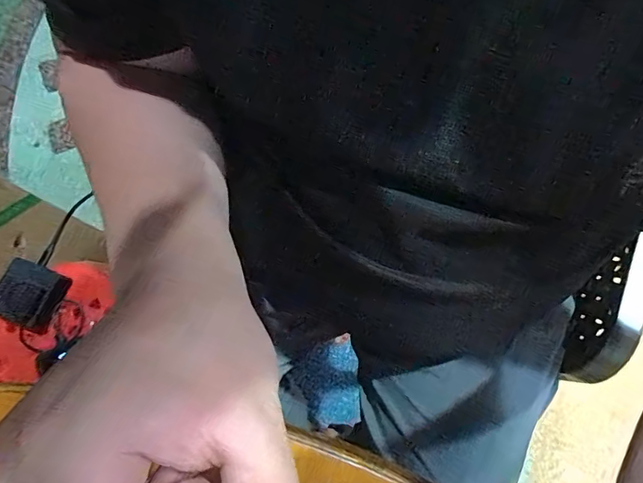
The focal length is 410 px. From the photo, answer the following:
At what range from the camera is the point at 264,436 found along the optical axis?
148mm

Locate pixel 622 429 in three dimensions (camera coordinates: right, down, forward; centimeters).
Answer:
(71.4, 44.3, 94.8)

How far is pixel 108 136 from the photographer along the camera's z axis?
292 mm

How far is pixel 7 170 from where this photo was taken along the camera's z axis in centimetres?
113.4

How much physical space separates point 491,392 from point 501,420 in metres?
0.029

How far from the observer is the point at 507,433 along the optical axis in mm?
416

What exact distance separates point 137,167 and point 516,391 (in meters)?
0.409

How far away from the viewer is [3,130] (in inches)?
46.51

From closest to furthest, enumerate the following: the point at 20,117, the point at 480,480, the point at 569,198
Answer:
the point at 569,198 → the point at 480,480 → the point at 20,117

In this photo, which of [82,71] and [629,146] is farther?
[82,71]

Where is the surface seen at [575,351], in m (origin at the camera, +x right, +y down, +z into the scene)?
(0.273, 0.118, 0.432)

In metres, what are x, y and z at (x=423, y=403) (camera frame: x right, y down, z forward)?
(0.109, 0.172, 0.434)

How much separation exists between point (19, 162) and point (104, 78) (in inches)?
42.99

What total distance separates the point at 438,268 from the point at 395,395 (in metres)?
0.222

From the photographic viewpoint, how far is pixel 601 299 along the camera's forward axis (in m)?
0.421

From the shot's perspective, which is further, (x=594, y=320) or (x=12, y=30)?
(x=12, y=30)

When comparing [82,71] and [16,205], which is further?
[16,205]

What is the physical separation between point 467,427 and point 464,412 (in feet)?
0.048

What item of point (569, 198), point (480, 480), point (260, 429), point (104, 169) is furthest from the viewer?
point (480, 480)

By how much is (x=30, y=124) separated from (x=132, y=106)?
114.4 cm

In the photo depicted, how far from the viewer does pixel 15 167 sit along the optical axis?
1.144 metres

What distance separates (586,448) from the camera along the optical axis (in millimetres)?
946

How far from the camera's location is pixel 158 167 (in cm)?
28.7
